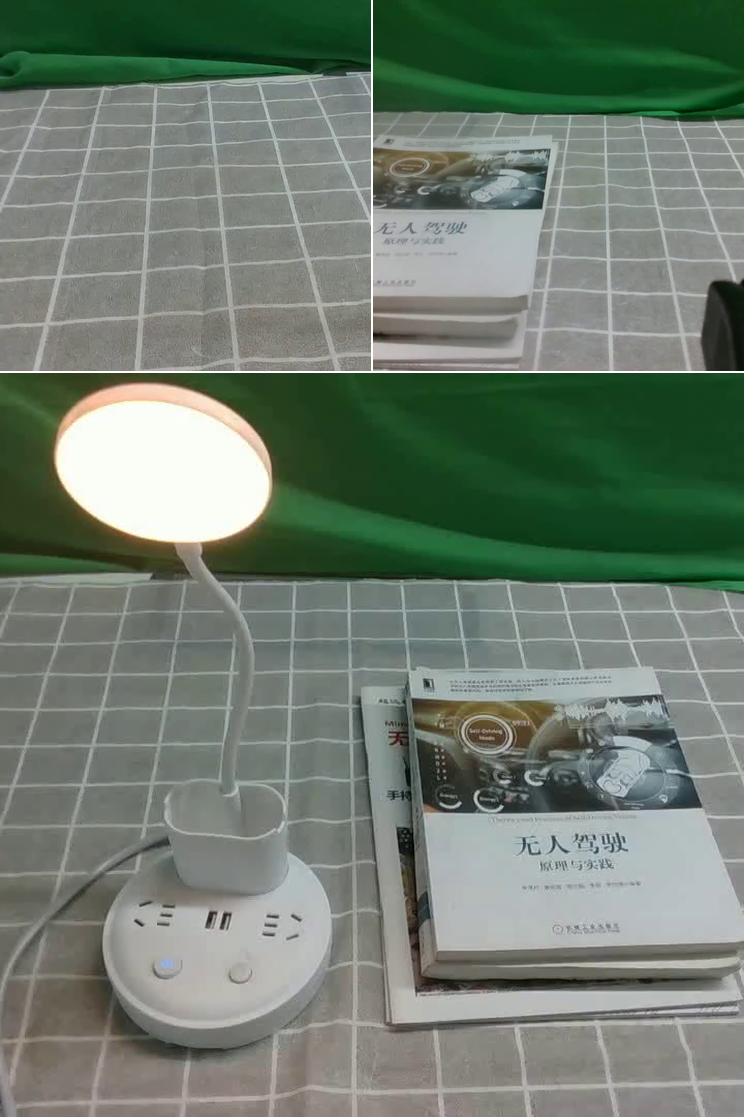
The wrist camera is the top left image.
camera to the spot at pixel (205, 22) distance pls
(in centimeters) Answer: The spot at pixel (205, 22) sits about 60.2 centimeters away.
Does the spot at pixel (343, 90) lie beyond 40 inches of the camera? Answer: no
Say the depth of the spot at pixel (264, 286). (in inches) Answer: Depth: 14.2 inches.
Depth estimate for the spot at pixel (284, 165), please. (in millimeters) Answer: I'd estimate 471 millimeters.
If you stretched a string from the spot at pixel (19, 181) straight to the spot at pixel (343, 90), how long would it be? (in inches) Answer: That's roughly 11.3 inches.
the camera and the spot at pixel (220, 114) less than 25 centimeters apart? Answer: no
